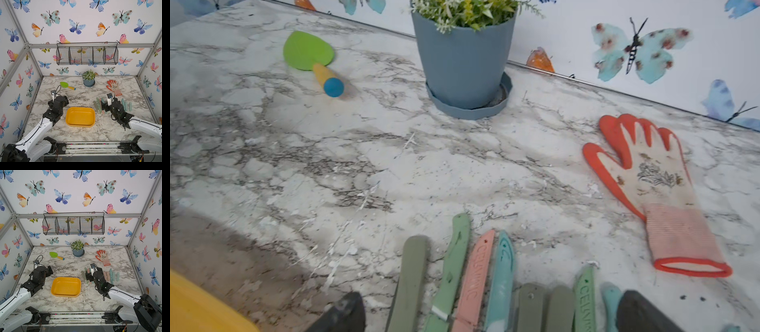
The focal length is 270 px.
In the direction the gripper is pointing, how far off is the fruit knives at (496,290)?
(1) 104 millimetres (2) 49 millimetres (3) 221 millimetres
=> 1
what's the side-to-side gap from the fingers to the fruit knives at (496,290)
(Unit: mm)
=> Right 9 millimetres.
